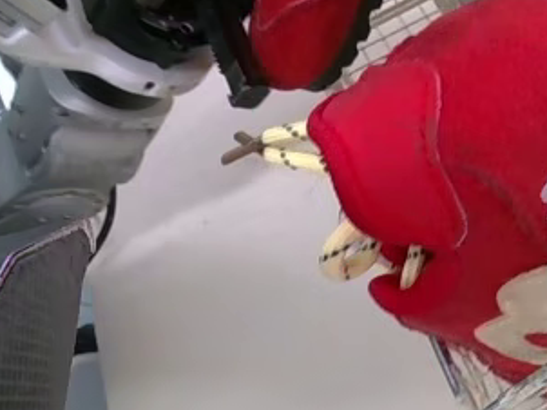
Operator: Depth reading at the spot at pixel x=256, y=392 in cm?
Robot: 33.4 centimetres.
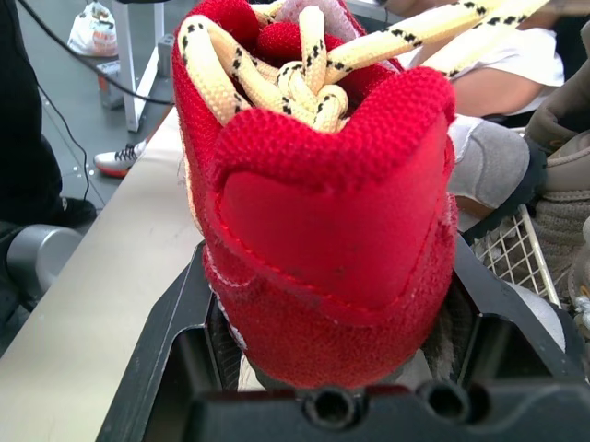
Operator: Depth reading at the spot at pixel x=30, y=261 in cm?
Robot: 38.4 centimetres.
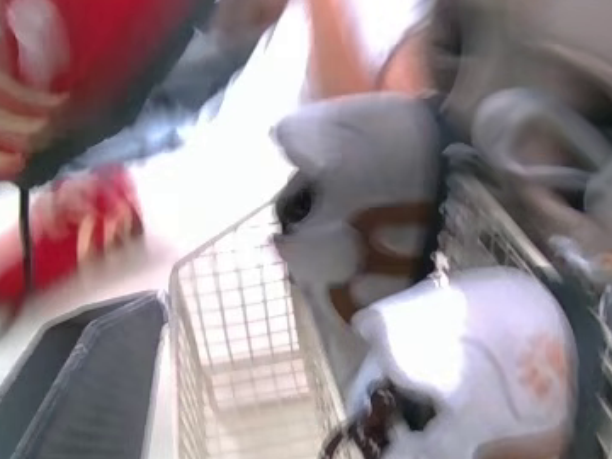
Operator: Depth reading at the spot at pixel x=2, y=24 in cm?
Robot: 18.0 centimetres.
